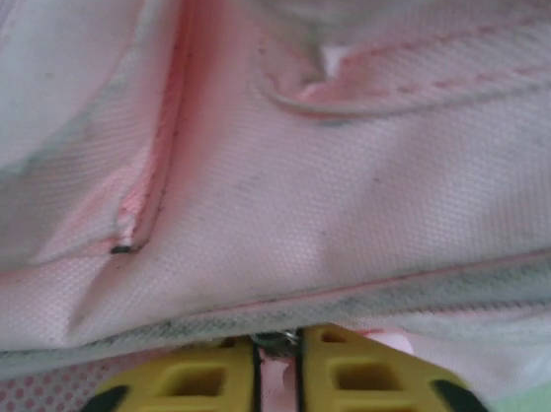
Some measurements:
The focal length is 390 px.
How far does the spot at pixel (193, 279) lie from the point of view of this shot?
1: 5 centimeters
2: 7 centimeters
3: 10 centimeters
2: 7 centimeters
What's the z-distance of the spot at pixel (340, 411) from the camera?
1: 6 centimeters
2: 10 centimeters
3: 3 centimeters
1: 6 centimeters
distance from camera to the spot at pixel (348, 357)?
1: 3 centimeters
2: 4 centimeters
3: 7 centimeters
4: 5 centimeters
3: 7 centimeters
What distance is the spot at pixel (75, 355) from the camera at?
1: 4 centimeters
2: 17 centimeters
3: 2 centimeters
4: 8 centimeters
4: 8 centimeters
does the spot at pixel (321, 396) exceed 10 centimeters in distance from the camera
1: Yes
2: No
2: No
